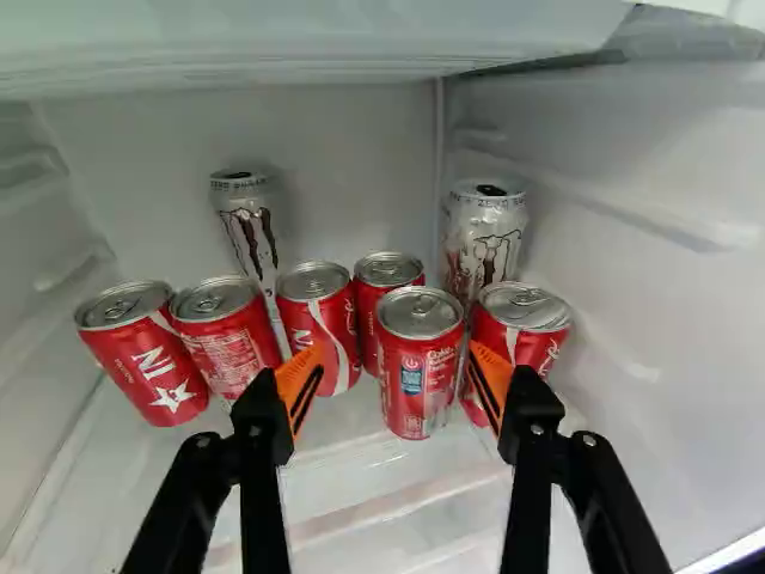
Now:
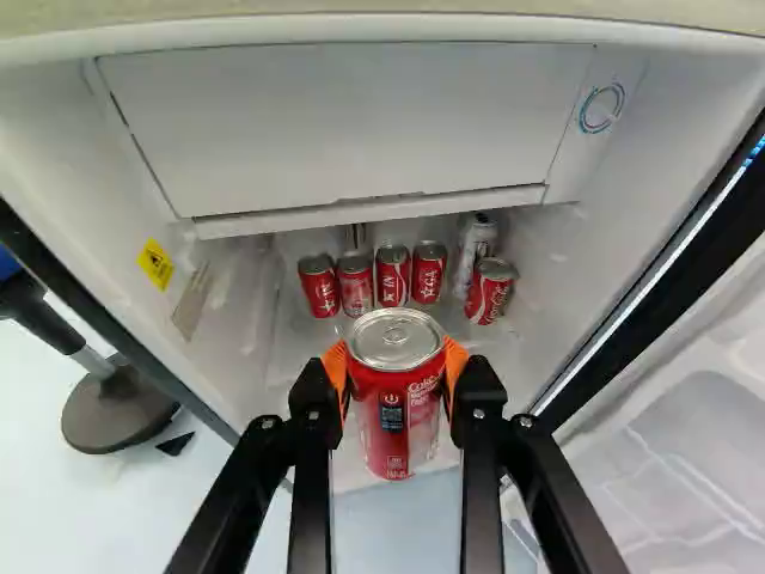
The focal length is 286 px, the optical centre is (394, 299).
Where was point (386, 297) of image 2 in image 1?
hidden
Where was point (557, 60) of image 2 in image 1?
out of view
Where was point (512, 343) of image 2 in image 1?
hidden
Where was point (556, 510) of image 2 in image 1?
on the gripper
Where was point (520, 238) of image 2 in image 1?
[579, 221]
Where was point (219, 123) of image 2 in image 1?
out of view
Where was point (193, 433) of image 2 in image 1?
out of view
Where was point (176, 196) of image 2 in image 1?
out of view
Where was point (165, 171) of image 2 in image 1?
out of view
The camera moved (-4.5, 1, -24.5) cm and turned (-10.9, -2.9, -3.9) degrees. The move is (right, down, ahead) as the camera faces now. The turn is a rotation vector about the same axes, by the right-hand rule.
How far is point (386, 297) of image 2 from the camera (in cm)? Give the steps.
Match in image 1: hidden, so can't triangulate
Depth ≈ 48.1 cm
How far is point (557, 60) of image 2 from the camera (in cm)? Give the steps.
Match in image 1: out of view, so can't triangulate
Depth ≈ 20.1 cm
